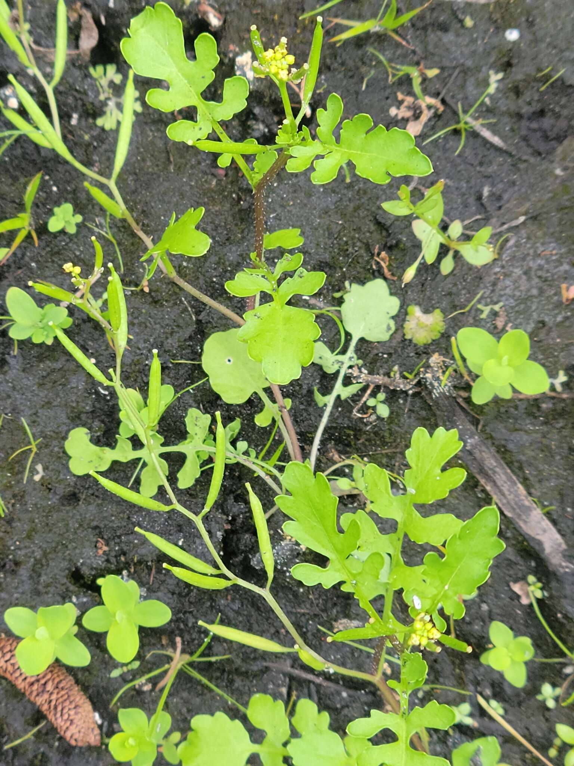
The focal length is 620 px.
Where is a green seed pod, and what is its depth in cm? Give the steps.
Pixel: (216, 466)
Edges: (202, 515), (220, 414)
Size in the image = √((220 − 202)² + (515 − 414)²) = 103 px
True size ≈ 1.5 cm
Distance from the camera = focal length × true size ÷ size in the image = 620 × 1.5 ÷ 103 = 9.0 cm
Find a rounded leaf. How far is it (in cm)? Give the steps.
Pixel: (231, 368)
Edges: (213, 334), (248, 398)
Size in the image = √((248 − 213)² + (398 − 334)²) = 73 px
True size ≈ 1.4 cm
Distance from the camera = focal length × true size ÷ size in the image = 620 × 1.4 ÷ 73 = 11.9 cm
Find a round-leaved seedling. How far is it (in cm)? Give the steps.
Pixel: (124, 616)
Edges: (121, 662), (126, 582)
Size in the image = √((126 − 121)² + (662 − 582)²) = 80 px
True size ≈ 1.4 cm
Distance from the camera = focal length × true size ÷ size in the image = 620 × 1.4 ÷ 80 = 10.8 cm
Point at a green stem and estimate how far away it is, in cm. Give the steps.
Pixel: (332, 401)
Edges: (311, 467), (354, 339)
Size in the image = √((354 − 311)² + (467 − 339)²) = 135 px
True size ≈ 2.6 cm
Distance from the camera = focal length × true size ÷ size in the image = 620 × 2.6 ÷ 135 = 11.9 cm
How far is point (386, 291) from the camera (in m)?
0.121
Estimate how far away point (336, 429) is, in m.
0.123
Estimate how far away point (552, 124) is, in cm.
11.9
